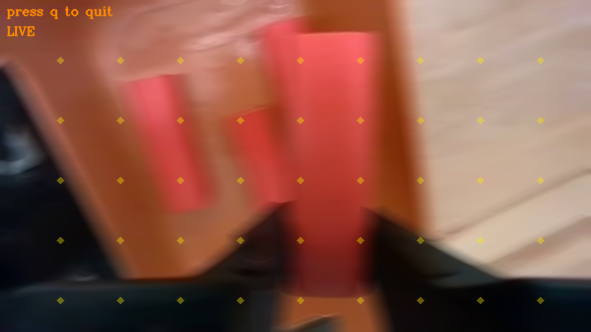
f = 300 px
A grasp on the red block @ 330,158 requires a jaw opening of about 0.9 in.
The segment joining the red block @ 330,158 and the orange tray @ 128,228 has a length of 4.5 in.
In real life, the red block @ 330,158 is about 2.9 in long.
